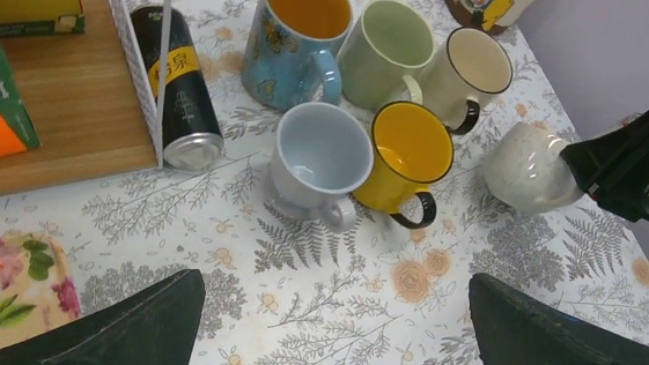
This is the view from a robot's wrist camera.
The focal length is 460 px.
Operator: Exceeds 0.49 inches in width: the handle @ (x=339, y=214)? Return a boolean.
Robot: True
Operator: What's the distance from my viewpoint to the black can @ (x=192, y=139)? Roughly is fine. Reply in plain English.
Robot: The black can @ (x=192, y=139) has a depth from the camera of 15 inches.
Operator: Between the yellow mug @ (x=413, y=147) and the floral tray @ (x=28, y=297), which is further from where the shot was taken? Reply in plain English.
Robot: Of the floral tray @ (x=28, y=297) and the yellow mug @ (x=413, y=147), the one with the larger depth is the yellow mug.
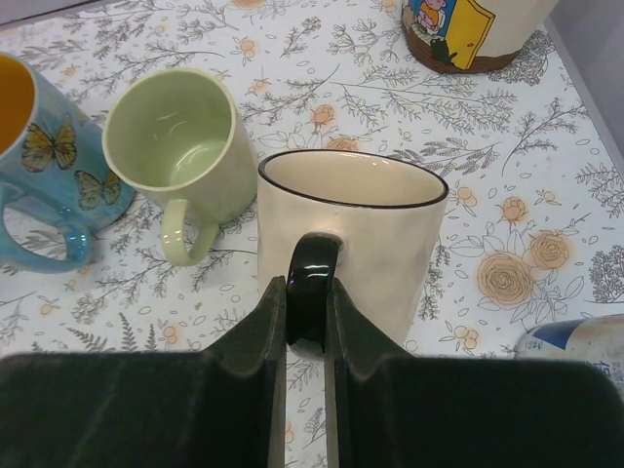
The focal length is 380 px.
Operator: Exceeds 4.8 inches in width: the mug @ (x=176, y=140)? Return a boolean.
Robot: False
Operator: What's the distance from my viewpoint to the mug @ (x=176, y=140)? Roughly is fine. Reply in plain English.
Robot: The mug @ (x=176, y=140) has a depth from the camera of 12 inches.
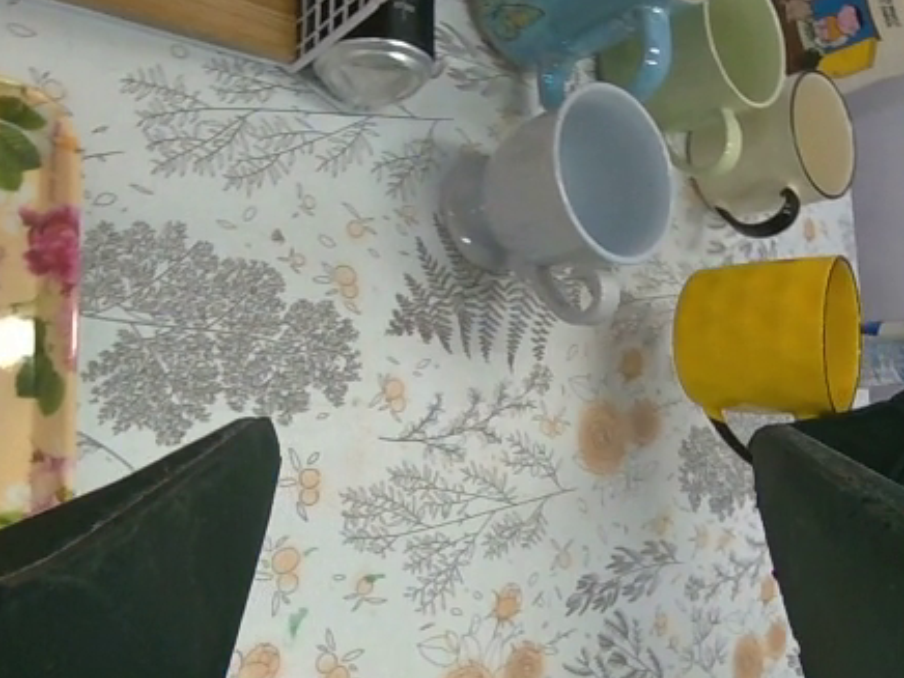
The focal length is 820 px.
Operator: Exceeds 2 inches in width: the yellow mug @ (x=766, y=330)? Return a boolean.
Robot: True
Operator: What's the distance from my viewpoint to the yellow mug @ (x=766, y=330)? Roughly is fine. Reply in plain English.
Robot: The yellow mug @ (x=766, y=330) has a depth from the camera of 16 inches.
